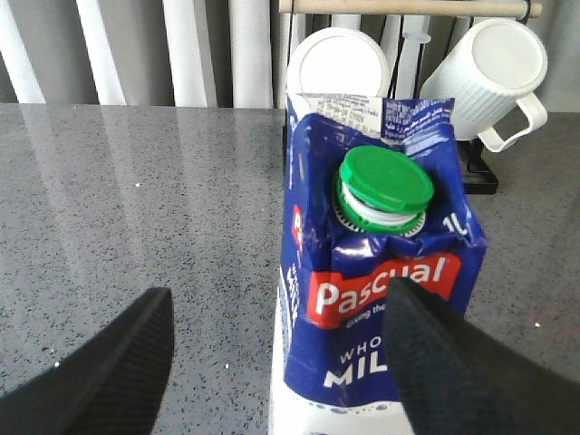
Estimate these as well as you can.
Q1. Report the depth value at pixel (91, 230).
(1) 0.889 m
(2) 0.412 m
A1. (2)

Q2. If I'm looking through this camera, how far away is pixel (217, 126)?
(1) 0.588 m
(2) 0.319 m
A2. (1)

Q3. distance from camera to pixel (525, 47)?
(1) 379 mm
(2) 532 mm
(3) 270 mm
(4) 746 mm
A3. (1)

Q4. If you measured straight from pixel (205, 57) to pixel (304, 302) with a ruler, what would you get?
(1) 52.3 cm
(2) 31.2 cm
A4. (1)

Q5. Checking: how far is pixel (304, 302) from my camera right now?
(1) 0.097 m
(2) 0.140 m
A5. (2)

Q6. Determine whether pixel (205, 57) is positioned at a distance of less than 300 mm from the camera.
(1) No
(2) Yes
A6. (1)

